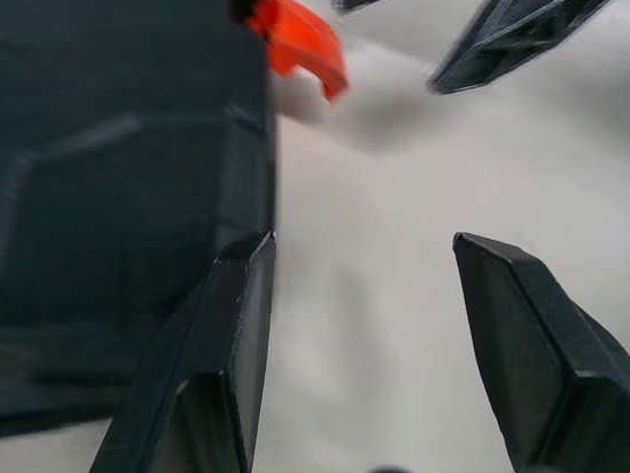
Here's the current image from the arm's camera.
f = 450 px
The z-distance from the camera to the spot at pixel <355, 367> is 14cm.
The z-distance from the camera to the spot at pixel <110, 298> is 9cm.
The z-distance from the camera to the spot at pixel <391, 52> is 21cm.
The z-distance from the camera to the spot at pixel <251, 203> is 11cm.
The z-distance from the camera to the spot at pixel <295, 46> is 16cm.
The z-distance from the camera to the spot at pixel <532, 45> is 13cm.
